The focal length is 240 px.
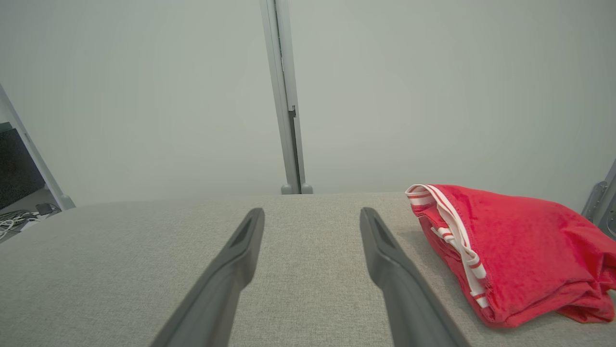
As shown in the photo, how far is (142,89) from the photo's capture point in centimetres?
74.9

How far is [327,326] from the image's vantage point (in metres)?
0.232

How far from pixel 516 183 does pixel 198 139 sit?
1.053 meters

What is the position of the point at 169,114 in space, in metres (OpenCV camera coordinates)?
(-0.451, -0.255, 0.777)

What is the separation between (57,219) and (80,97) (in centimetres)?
49.8

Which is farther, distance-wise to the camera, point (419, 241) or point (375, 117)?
point (375, 117)

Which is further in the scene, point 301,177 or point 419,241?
point 301,177

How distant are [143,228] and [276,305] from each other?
0.320m

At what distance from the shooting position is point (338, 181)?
816 millimetres

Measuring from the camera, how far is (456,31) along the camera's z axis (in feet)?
1.910

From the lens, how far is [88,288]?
0.995ft

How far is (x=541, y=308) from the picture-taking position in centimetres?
20.4

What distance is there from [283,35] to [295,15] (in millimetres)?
57

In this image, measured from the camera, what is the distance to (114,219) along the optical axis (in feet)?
1.574

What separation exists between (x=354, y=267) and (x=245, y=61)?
654 mm

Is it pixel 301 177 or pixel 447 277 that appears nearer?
pixel 447 277

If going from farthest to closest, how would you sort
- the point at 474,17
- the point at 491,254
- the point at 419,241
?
the point at 474,17
the point at 419,241
the point at 491,254

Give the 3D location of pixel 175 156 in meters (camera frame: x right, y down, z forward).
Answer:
(-0.468, -0.126, 0.847)

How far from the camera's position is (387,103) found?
68.2 cm

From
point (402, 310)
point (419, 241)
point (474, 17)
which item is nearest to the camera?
point (402, 310)

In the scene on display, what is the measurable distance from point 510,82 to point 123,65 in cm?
113.1

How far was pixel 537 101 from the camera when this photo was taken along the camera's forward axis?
625mm

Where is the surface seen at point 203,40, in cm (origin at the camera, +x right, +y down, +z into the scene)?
(-29.0, -43.2, 66.7)
